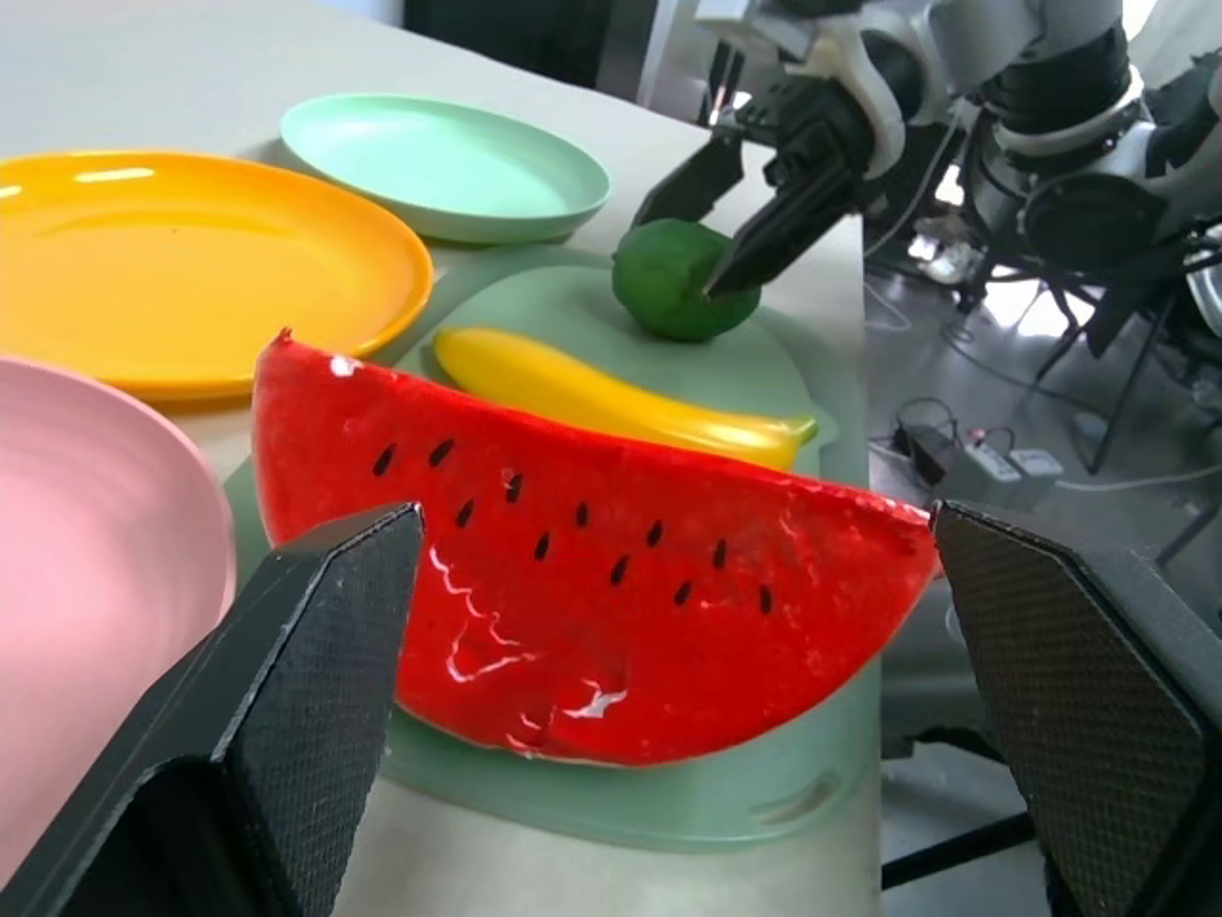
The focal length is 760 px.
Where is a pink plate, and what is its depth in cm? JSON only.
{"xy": [117, 526], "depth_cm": 19.4}
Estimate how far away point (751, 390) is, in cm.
33.5
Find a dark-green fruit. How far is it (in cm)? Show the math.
Pixel: (669, 258)
Edges: (645, 224), (713, 334)
Apparent size = sqrt((713 - 645)^2 + (334 - 224)^2) = 129 px
Physical size ≈ 5.8 cm
Distance = focal length * physical size / apparent size = 760 * 5.8 / 129 = 34.2 cm
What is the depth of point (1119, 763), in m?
0.07
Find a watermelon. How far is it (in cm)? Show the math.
Pixel: (634, 602)
Edges: (518, 750), (604, 435)
Apparent size = sqrt((604 - 518)^2 + (750 - 435)^2) = 327 px
Physical size ≈ 7.3 cm
Distance = focal length * physical size / apparent size = 760 * 7.3 / 327 = 17.0 cm
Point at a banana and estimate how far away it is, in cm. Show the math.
Pixel: (510, 371)
Edges: (434, 350), (797, 450)
Apparent size = sqrt((797 - 434)^2 + (450 - 350)^2) = 377 px
Physical size ≈ 13.9 cm
Distance = focal length * physical size / apparent size = 760 * 13.9 / 377 = 28.0 cm
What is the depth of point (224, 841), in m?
0.06
